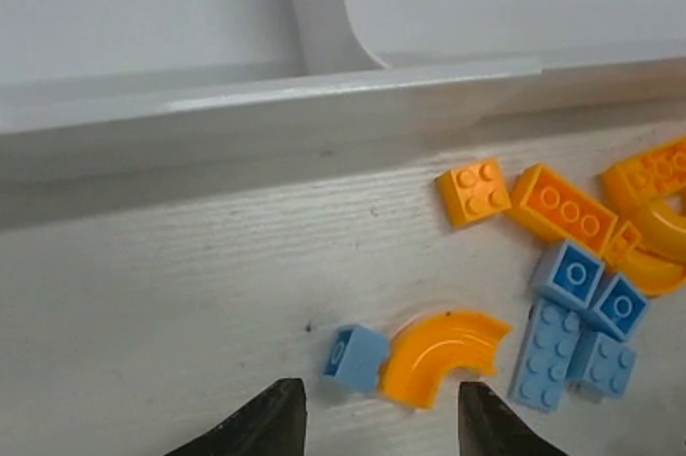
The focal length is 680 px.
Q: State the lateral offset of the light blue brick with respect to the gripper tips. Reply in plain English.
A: Estimate: 1.0 cm to the left.
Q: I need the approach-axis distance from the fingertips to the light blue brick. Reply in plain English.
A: Approx. 2.2 cm.
